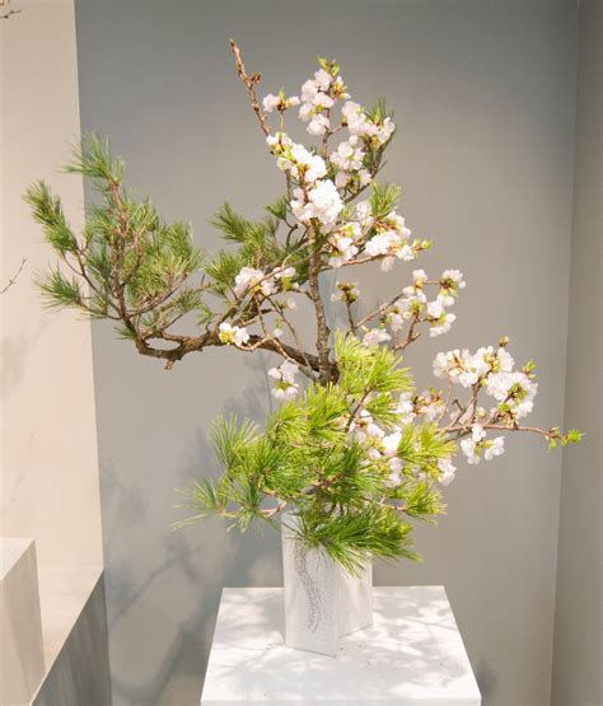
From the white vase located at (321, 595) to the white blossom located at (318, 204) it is 3 feet.
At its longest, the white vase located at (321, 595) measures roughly 1 foot.
